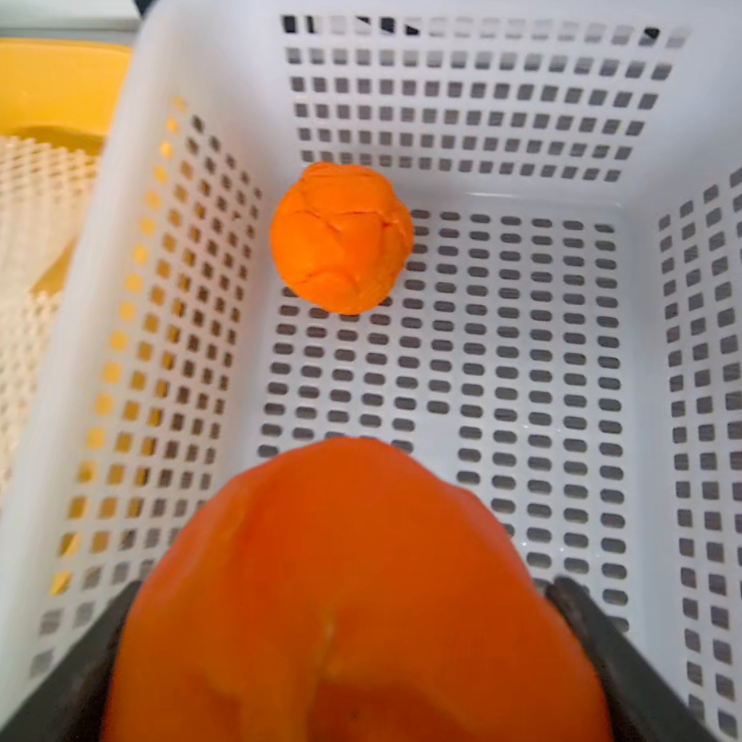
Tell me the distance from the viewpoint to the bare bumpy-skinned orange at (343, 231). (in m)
0.223 m
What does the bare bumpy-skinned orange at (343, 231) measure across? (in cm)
6.0 cm
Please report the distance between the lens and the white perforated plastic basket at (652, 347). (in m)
0.256 m
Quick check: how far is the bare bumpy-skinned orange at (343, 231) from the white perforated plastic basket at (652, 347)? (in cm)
15.8 cm
